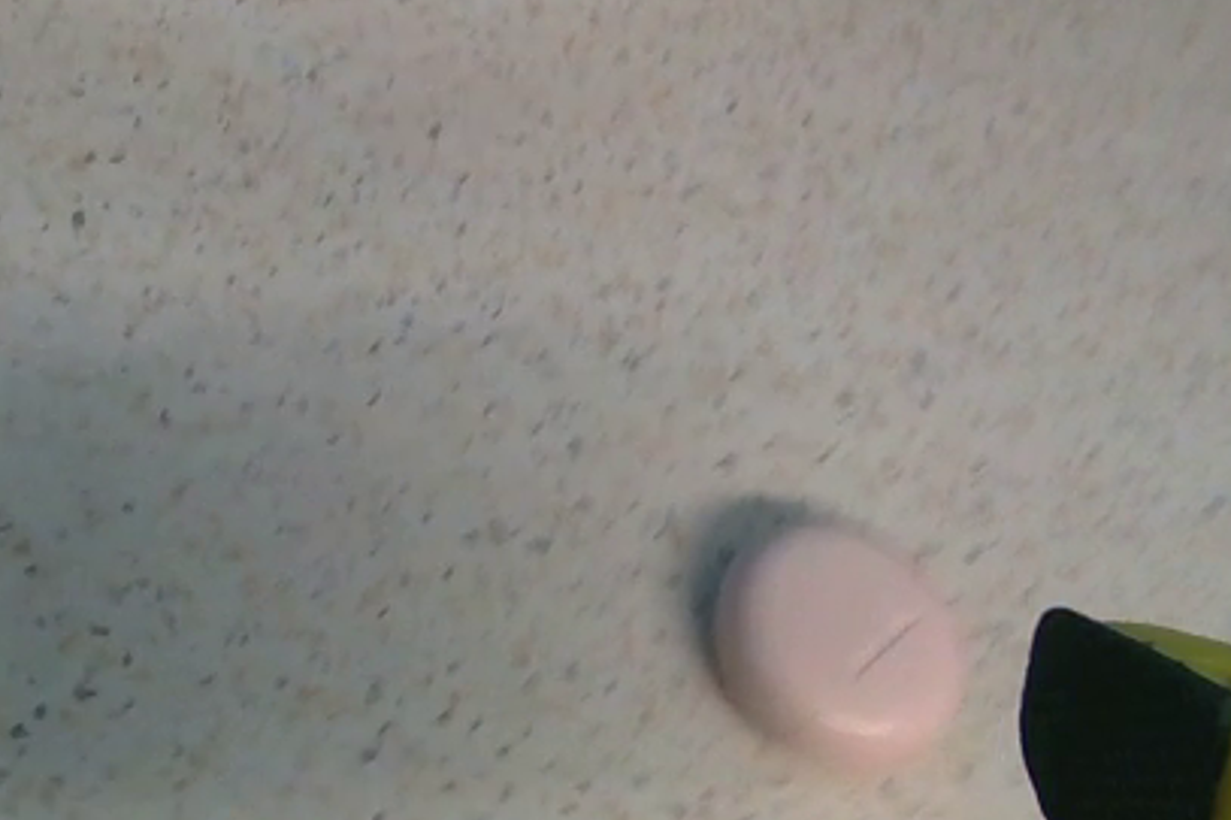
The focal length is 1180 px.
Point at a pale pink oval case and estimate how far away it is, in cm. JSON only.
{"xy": [839, 646], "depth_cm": 22.6}
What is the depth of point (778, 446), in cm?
27.6
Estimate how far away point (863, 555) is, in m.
0.24
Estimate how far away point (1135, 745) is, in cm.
8.0
